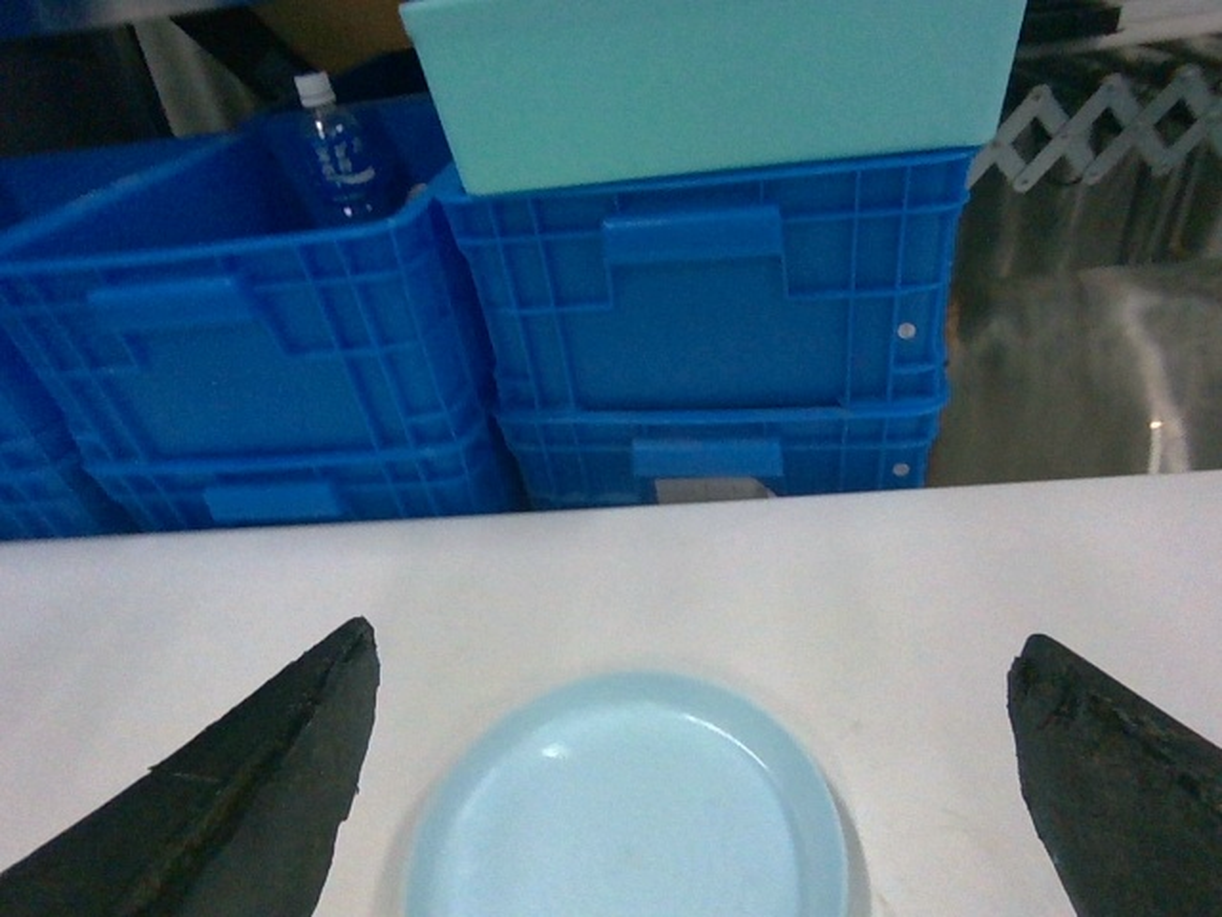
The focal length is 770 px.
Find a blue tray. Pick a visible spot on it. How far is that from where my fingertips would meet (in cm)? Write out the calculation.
Where the fingertips would meet: at (688, 651), depth ~ 10.1 cm
Blue tray: at (631, 812), depth ~ 34.4 cm
Forward = object depth - fingertip depth = 34.4 - 10.1 = 24.3 cm
Right of the fingertips ~ -0.4 cm
Down from the fingertips ~ 12.8 cm
Distance = sqrt(forward**2 + right**2 + down**2) = sqrt(24.3**2 + (-0.4)**2 + 12.8**2) = 27.5 cm
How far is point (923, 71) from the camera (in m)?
0.382
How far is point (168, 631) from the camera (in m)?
0.491
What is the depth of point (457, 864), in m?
0.335
